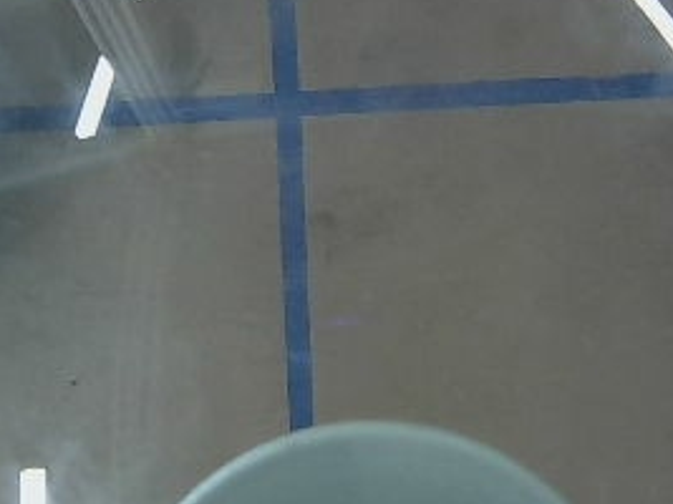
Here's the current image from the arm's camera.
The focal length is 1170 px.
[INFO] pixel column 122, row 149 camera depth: 42 cm
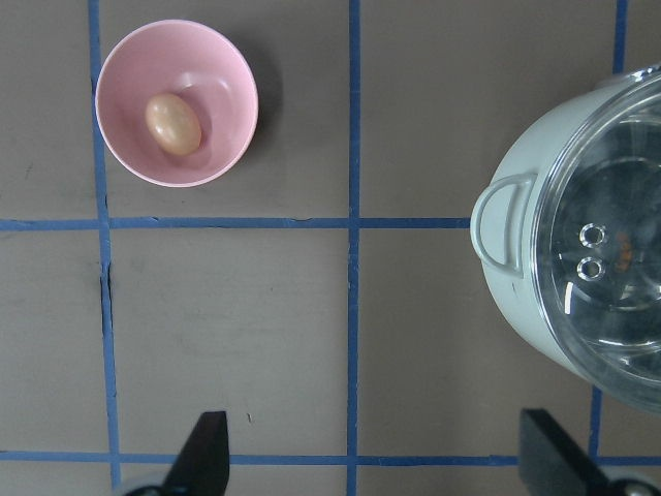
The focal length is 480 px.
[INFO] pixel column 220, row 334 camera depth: 47 cm
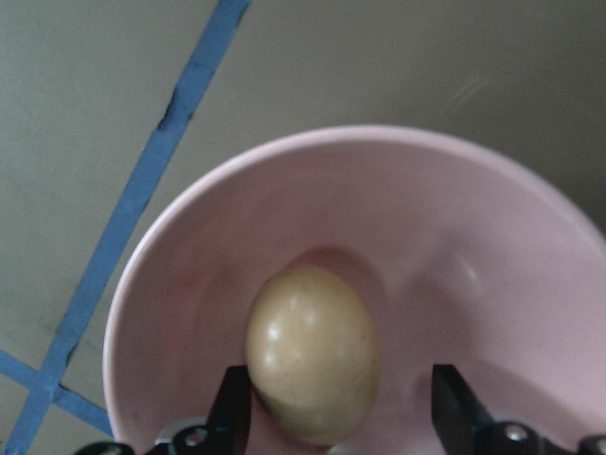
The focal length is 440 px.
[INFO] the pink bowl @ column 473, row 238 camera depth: 13 cm
